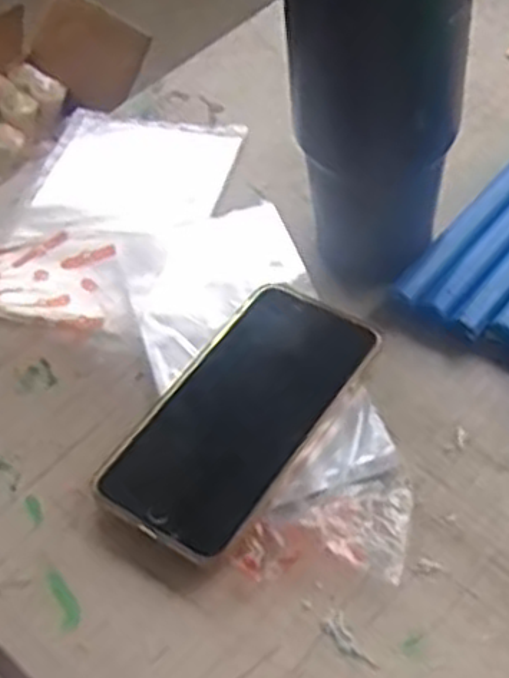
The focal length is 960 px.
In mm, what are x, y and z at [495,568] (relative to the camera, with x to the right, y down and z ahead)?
(111, 106, 439)

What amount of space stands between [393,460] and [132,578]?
135mm

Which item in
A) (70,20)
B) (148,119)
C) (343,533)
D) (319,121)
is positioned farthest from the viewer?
(70,20)

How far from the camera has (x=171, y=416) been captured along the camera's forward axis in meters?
0.487

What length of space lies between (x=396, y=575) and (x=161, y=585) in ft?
0.351

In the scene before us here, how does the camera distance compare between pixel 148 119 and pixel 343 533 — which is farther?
pixel 148 119

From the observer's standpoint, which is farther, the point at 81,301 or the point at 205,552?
the point at 81,301

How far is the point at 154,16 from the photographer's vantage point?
6.597 feet

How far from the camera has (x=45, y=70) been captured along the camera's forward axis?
1.516 metres

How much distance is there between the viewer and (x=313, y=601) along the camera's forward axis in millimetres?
433

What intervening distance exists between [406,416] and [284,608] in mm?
118

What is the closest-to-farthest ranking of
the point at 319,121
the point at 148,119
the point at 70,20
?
the point at 319,121 < the point at 148,119 < the point at 70,20

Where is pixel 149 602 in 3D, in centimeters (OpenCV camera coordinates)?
(-4.7, 11.9, 43.8)

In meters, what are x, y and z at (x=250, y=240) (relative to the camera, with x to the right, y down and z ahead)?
(-0.002, -0.059, 0.573)

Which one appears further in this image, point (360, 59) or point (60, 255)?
point (60, 255)

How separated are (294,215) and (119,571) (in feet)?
0.797

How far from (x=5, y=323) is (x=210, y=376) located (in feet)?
0.417

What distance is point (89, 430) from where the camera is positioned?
50.1 centimetres

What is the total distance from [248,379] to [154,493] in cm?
7.8

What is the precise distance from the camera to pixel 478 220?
553mm

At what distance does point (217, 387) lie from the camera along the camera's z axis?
496mm

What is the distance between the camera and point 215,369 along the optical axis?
0.505 m

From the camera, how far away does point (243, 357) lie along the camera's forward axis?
0.505m
